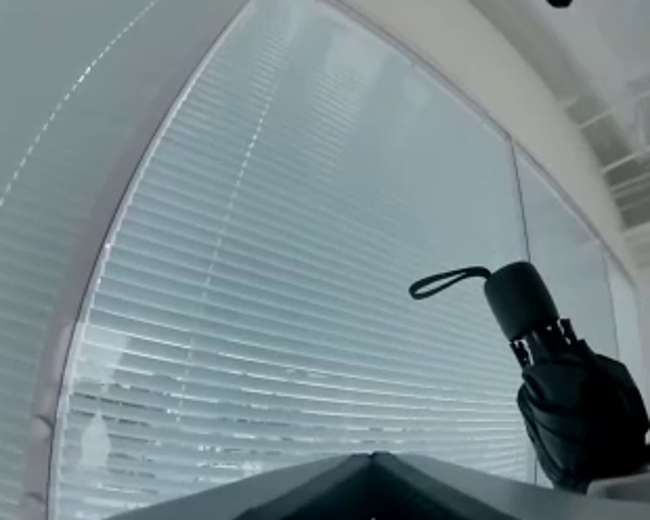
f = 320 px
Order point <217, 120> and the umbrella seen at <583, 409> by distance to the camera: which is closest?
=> The umbrella seen at <583, 409> is nearer.
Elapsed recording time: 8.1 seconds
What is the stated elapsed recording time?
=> The stated elapsed recording time is 8.1 seconds.
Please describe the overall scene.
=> The photo shows an indoor space viewed from a low, tilted angle, with large glass panels and pale slatted blinds filling much of the view. A folded black umbrella with a wrist loop stands out on the right. Part of a dark and grey object, probably the gripper, is visible along the bottom edge.
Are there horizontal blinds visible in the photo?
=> Yes, horizontal blinds are visible in the photo.
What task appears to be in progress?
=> Possibly handling a folded umbrella
